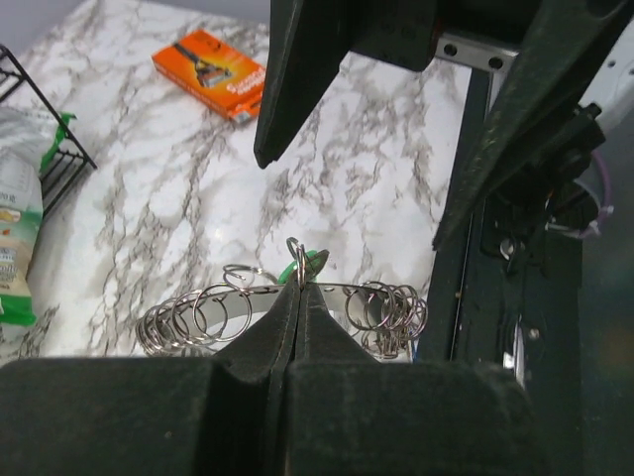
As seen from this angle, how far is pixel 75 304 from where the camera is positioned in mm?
415

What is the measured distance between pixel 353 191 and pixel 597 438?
354mm

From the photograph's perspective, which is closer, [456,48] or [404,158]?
[456,48]

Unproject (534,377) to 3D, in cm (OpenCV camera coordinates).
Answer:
(21.3, 13.3, 38.1)

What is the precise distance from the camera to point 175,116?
0.56 meters

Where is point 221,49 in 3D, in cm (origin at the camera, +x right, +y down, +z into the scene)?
(-15.4, -30.2, 60.2)

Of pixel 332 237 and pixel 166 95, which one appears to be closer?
pixel 332 237

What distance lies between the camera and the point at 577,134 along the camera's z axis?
1.152 feet

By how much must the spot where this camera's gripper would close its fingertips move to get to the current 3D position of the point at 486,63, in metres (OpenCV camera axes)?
(0.078, -0.095, 0.016)

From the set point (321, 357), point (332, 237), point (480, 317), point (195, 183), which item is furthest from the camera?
point (195, 183)

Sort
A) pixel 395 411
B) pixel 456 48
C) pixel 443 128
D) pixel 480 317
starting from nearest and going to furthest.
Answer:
pixel 395 411
pixel 456 48
pixel 480 317
pixel 443 128

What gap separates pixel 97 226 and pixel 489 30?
0.46 metres

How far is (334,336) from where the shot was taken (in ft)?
0.30

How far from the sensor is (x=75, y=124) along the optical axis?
0.55 metres

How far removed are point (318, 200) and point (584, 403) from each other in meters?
0.35

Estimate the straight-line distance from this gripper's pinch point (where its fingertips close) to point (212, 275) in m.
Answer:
0.31

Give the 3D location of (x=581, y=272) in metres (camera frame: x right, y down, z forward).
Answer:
(0.298, 0.034, 0.438)

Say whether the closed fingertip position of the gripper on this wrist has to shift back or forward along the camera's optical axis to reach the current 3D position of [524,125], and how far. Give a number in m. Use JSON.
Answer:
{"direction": "back", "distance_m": 0.034}

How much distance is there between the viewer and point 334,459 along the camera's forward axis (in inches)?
1.13

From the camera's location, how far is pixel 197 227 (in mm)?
466

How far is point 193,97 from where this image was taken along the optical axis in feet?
1.91

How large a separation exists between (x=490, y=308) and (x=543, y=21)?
1.184 ft

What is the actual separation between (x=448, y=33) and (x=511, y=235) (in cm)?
34.5

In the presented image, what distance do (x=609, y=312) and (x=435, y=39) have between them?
0.40m

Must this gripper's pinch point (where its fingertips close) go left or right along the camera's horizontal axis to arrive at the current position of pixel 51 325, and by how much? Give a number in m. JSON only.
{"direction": "left", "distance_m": 0.276}

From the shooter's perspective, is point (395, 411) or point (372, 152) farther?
point (372, 152)

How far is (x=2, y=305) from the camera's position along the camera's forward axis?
0.36 meters
